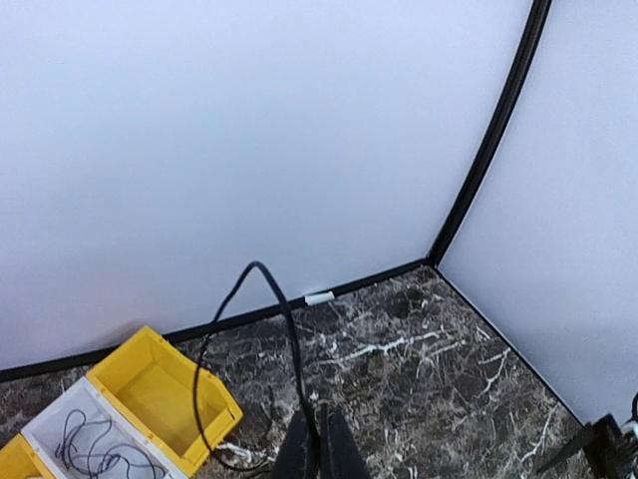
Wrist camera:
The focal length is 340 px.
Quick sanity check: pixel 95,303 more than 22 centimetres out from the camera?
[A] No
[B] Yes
[B]

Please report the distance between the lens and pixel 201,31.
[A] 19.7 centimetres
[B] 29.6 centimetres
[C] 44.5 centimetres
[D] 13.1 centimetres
[B]

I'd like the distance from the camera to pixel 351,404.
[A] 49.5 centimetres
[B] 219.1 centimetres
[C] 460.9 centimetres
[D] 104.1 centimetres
[A]

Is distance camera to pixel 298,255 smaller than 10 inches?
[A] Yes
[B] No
[B]

